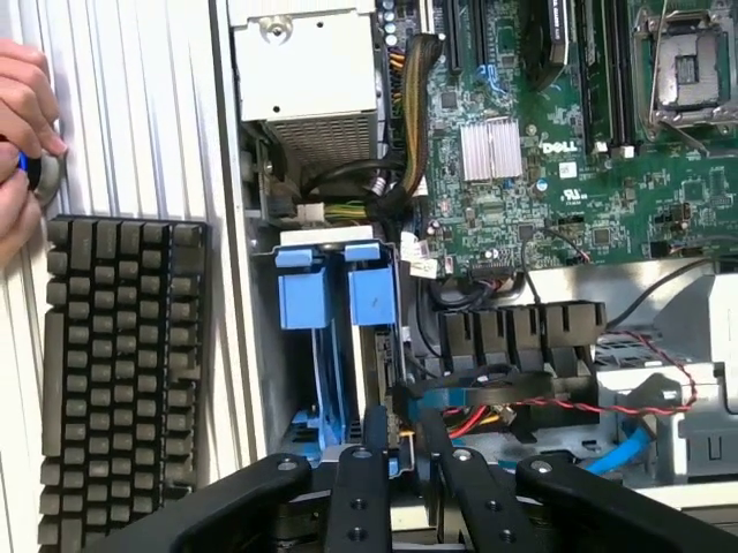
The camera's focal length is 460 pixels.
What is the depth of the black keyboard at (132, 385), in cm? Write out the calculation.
Actual size ~ 11.9 cm
Edge pixels: (44, 383), (197, 388)
Size in pixels = sqrt((197 - 44)**2 + (388 - 383)**2) = 153 px
Depth = focal length * actual size / size in pixels = 460 * 11.9 / 153 = 35.8 cm
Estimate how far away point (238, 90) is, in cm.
20.9
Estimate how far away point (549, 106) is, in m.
0.35
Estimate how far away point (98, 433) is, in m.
0.35
